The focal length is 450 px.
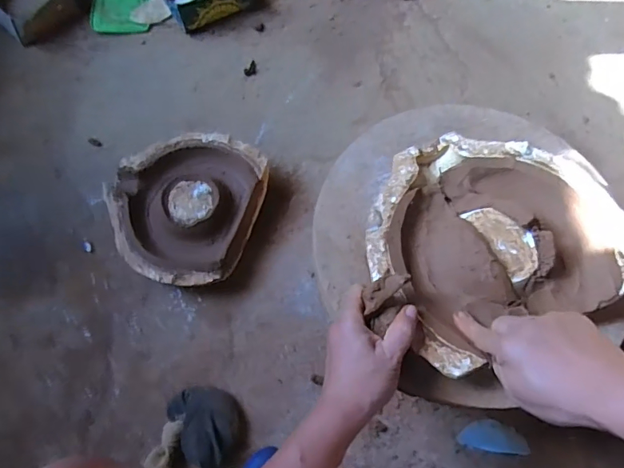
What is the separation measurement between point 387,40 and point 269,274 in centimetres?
64.1

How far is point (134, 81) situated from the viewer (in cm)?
103.7

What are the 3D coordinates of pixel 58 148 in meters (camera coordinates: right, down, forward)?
(-0.519, -0.174, 0.949)

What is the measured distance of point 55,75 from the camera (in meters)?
1.030

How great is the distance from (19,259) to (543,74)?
46.04 inches

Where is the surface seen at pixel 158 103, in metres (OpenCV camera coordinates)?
(-0.337, -0.286, 1.016)

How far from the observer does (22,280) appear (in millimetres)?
852

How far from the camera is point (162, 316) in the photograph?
80.5cm

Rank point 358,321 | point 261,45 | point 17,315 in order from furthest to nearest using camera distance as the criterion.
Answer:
point 261,45 > point 17,315 > point 358,321

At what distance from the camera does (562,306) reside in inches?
19.47

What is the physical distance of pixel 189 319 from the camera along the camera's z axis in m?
0.806

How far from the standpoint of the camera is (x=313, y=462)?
1.202 ft

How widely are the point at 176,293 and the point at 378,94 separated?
1.988 ft

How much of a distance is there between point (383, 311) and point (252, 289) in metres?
0.414

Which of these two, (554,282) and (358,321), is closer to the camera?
(358,321)

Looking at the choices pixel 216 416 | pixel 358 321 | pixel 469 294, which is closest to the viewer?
pixel 358 321

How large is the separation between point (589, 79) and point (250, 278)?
91.0 centimetres

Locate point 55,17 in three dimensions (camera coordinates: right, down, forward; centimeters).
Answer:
(-58.4, -49.3, 106.5)

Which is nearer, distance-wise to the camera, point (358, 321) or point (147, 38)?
point (358, 321)

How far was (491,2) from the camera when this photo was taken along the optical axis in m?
1.148

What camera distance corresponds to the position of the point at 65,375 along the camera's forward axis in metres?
0.762

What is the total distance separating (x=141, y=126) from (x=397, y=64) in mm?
584

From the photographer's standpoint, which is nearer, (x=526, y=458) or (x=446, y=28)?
(x=526, y=458)
